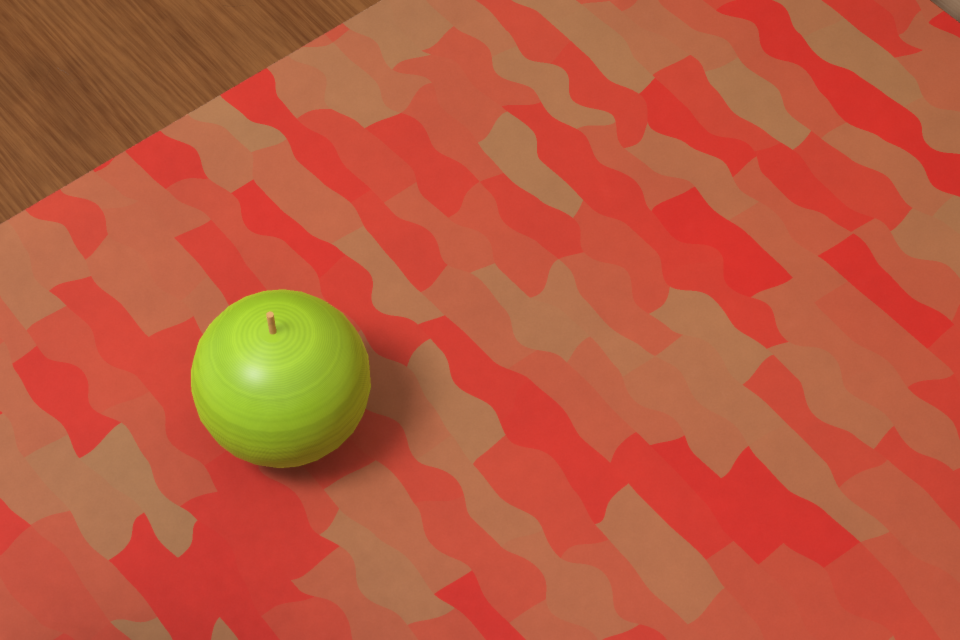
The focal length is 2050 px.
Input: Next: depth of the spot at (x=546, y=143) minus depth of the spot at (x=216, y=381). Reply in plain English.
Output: About 4.8 inches further away.
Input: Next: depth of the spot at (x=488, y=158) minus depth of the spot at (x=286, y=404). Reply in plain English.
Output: About 4.9 inches further away.
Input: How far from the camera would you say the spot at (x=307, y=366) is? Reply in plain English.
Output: I'd estimate 27.5 inches.
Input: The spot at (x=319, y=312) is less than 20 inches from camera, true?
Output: Nope.
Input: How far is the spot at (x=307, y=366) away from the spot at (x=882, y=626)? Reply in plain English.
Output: I'd say 8.5 inches.
